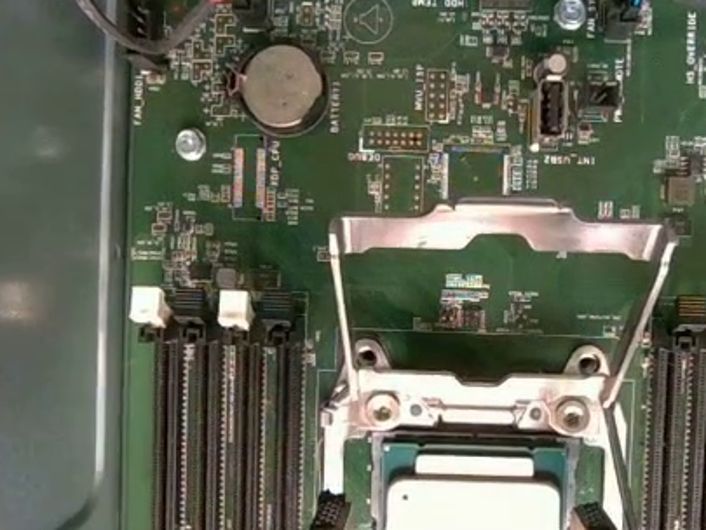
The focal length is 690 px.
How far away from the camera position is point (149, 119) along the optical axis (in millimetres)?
186

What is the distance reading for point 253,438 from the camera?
0.584ft

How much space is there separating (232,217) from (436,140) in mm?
56

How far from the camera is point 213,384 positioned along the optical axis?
17.9 cm

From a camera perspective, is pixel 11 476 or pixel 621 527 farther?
pixel 621 527

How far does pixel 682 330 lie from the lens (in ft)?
0.509

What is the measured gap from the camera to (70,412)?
0.165 meters

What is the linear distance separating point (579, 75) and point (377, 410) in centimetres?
9.9

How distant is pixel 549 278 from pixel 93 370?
0.382 ft

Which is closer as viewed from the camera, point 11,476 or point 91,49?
point 11,476

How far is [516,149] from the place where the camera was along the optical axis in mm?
174

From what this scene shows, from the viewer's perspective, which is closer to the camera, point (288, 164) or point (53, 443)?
point (53, 443)

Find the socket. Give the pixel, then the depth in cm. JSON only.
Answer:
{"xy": [473, 454], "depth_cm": 16.8}

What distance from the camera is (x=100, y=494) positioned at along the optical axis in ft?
0.584

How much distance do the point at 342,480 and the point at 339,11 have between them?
0.120m

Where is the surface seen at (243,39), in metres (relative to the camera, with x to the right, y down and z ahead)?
(-0.028, -0.058, 0.183)

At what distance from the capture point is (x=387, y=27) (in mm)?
179

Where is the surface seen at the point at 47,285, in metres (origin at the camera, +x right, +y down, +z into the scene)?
(-0.066, 0.004, 0.156)
